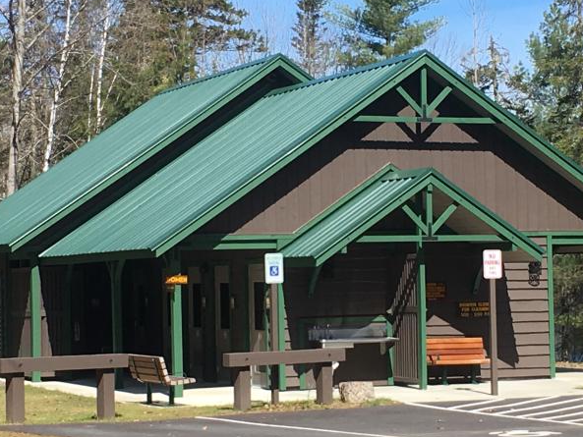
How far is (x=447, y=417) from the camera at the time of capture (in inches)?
805

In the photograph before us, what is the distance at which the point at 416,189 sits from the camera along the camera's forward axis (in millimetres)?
24617

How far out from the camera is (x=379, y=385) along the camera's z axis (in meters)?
25.9

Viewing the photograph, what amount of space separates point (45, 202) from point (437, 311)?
925cm

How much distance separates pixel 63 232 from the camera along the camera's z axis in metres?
28.9

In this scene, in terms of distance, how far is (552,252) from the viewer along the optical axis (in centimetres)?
2761

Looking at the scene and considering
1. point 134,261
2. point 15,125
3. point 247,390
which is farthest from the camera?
point 15,125

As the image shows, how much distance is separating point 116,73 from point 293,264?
816 inches

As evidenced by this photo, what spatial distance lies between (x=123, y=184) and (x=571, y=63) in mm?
31663

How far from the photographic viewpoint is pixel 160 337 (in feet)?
96.5

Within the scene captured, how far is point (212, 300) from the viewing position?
27566 millimetres

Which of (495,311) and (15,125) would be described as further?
(15,125)

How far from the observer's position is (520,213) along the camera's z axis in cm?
2758

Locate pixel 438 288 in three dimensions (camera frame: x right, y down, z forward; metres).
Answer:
(2.76, 1.30, 26.82)

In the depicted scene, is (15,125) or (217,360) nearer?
(217,360)

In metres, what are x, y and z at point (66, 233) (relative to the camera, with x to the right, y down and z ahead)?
(-4.50, 0.30, 28.86)

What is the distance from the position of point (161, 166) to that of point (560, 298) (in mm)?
26668

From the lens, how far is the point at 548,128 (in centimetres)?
5599

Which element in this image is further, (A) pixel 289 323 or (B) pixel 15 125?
(B) pixel 15 125

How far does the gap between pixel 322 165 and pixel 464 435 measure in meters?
9.14

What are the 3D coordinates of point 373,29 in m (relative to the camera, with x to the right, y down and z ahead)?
(3.48, -8.05, 61.28)

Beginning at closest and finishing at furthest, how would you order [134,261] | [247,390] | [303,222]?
[247,390], [303,222], [134,261]

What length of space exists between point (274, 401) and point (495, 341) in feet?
13.7
